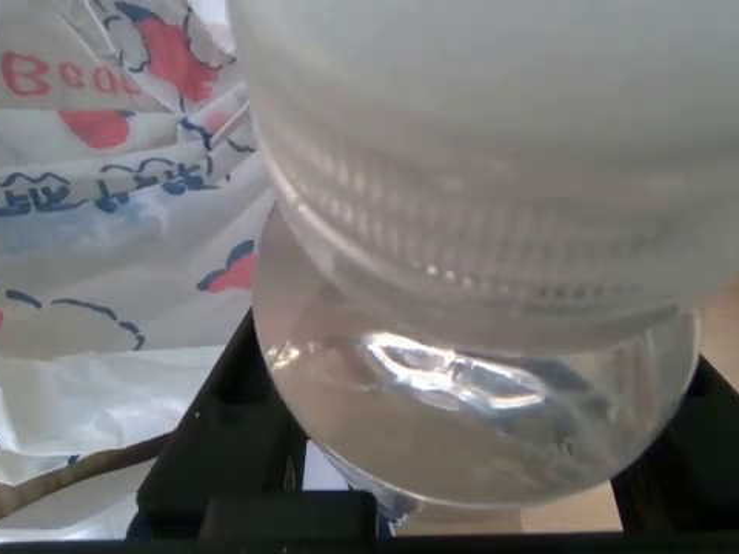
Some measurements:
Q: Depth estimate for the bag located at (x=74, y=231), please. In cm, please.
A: 19 cm, roughly.
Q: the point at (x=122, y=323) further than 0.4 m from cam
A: No
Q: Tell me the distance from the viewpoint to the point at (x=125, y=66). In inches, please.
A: Approximately 9 in.
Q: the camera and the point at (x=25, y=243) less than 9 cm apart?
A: No
